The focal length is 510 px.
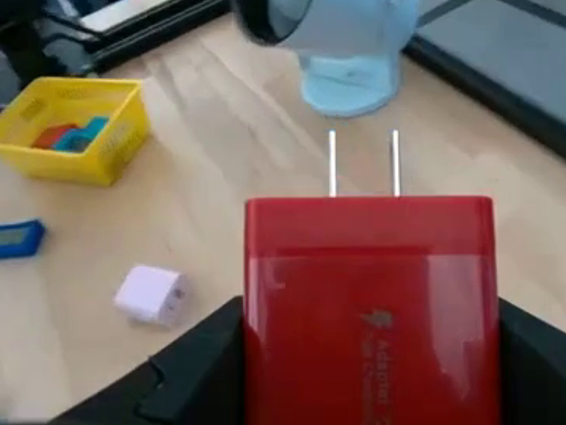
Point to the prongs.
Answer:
[397, 167]

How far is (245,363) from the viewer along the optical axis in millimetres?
89

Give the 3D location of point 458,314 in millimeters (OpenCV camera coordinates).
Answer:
(30, 17, 83)

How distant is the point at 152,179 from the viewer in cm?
53.4

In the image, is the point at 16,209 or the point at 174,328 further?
the point at 16,209

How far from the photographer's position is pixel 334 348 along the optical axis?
0.084 metres

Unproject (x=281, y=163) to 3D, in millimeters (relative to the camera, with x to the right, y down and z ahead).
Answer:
(0, -47, 498)

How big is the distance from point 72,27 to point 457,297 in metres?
0.713

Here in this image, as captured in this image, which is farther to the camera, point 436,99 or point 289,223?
point 436,99

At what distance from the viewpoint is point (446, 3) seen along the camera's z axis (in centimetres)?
217.6

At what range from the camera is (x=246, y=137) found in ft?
1.770

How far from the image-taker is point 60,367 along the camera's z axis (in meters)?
0.408

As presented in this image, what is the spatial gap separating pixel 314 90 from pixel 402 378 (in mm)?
491

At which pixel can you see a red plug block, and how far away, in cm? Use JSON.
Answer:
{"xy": [370, 330], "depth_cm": 8.4}

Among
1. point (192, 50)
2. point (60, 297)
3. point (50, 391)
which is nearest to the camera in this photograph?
point (50, 391)

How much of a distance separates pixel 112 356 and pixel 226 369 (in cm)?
35.7

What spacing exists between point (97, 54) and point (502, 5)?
6.212ft

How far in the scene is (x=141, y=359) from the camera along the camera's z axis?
0.393 meters

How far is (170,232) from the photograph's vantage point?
0.475 metres
